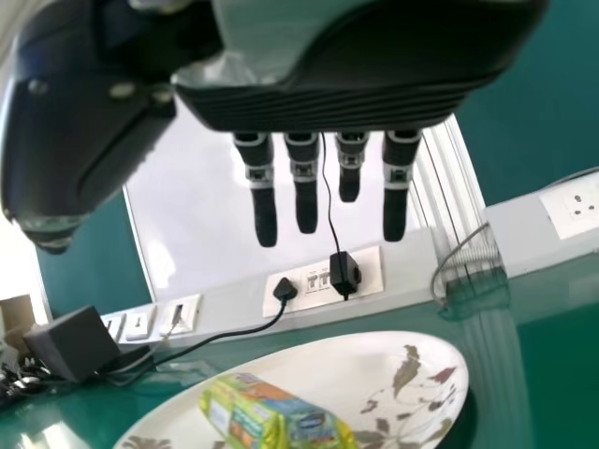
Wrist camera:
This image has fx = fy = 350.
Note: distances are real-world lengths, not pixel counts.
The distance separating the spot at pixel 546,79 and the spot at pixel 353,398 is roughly 54cm.
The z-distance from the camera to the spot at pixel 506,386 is 20cm.
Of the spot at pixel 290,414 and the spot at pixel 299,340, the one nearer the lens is the spot at pixel 290,414.
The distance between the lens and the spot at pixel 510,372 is 21cm.
